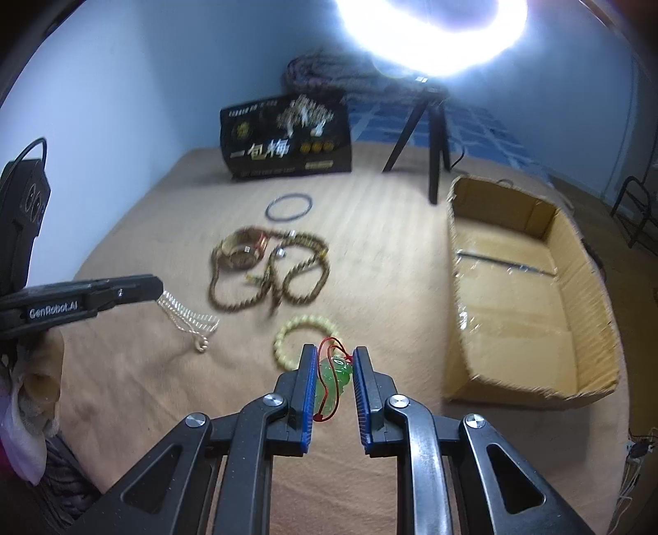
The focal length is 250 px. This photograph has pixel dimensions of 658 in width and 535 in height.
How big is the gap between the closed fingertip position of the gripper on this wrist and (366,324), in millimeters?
103

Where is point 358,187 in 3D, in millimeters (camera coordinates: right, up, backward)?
(41, 156, -384)

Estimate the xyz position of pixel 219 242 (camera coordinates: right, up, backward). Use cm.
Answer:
(-15.8, 5.8, -32.3)

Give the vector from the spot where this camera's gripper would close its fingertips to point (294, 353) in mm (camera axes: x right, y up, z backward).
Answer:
(-35, -24, -86)

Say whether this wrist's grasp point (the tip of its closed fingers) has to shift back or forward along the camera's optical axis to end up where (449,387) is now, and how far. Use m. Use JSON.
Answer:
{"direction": "forward", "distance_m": 0.034}

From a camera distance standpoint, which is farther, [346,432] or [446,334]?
[446,334]

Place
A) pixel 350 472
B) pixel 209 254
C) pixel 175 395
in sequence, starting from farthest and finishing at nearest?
pixel 209 254
pixel 175 395
pixel 350 472

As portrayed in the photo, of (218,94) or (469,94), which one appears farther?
(469,94)

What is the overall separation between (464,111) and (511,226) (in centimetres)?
96.7

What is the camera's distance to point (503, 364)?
7.16 inches

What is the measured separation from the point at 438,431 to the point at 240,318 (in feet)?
0.718

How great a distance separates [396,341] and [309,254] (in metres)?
0.142

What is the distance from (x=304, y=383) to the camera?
86mm

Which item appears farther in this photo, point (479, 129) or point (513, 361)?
point (479, 129)

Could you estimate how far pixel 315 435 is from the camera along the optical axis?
0.169 metres

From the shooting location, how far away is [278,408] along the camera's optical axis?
7.2cm

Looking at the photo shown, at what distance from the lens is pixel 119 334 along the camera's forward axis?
0.239 m

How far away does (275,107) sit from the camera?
1.144 feet

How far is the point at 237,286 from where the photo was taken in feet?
0.885

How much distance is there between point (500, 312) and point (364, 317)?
142 mm

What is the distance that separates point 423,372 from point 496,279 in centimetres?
14.1

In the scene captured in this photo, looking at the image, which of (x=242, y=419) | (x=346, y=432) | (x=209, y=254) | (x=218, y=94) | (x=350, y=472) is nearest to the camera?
(x=242, y=419)

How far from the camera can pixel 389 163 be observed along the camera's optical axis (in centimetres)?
41.0

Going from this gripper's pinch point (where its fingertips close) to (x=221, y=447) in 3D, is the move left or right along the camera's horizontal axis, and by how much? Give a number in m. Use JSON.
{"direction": "left", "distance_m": 0.035}

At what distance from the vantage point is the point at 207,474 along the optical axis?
0.164 feet

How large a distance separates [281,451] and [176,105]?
32.17 inches

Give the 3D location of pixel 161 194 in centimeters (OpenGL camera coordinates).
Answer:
(-40.5, 21.1, -46.7)
